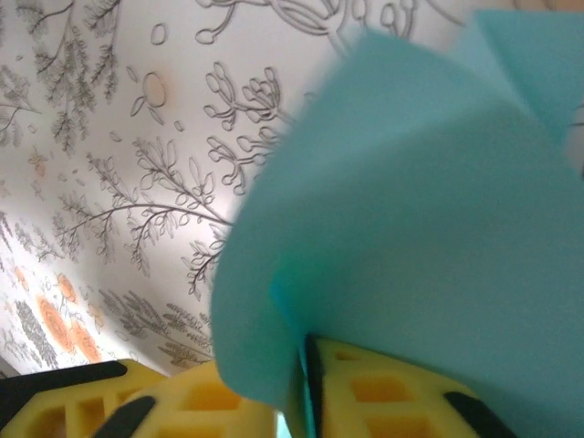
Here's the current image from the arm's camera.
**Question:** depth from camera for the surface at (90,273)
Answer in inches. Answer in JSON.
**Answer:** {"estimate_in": 6}

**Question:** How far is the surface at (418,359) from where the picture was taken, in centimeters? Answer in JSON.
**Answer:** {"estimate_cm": 7}

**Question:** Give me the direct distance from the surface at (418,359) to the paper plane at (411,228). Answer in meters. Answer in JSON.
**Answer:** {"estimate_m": 0.03}

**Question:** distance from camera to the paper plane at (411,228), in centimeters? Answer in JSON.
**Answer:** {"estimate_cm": 6}

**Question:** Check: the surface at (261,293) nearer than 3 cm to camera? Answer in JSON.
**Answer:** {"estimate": false}

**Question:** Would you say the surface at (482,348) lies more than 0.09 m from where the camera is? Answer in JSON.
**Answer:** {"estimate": false}

